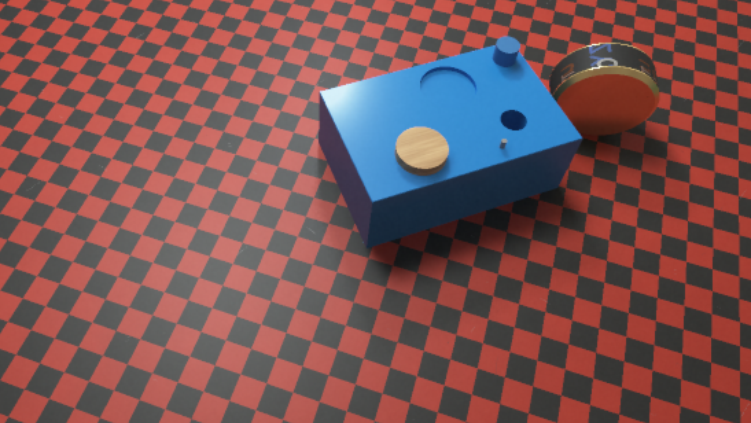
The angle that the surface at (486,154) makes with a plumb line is 90°.
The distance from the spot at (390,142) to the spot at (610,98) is 7.7 inches.
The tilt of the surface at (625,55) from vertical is 84°.
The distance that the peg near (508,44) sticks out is 0.6 inches.
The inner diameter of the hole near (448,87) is 1.8 inches.
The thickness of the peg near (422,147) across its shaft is 1.5 inches.
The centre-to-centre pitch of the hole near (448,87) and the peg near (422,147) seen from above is 2.9 inches.
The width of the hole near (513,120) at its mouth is 0.8 inches.
